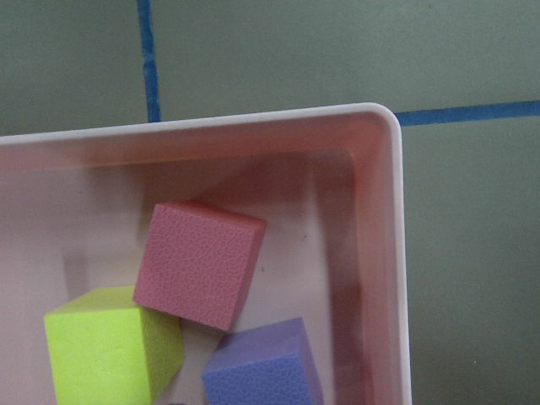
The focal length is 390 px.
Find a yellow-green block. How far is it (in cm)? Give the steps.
Position in the image: (115, 349)
Endpoints: (48, 345), (181, 345)
Apparent span = 181 − 48 = 133 px
Real span ≈ 8.7 cm
Depth = focal length × real span / apparent span = 390 × 8.7 / 133 = 25.5 cm
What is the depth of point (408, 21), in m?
0.269
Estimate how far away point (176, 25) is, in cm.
28.8
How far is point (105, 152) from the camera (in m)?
0.241
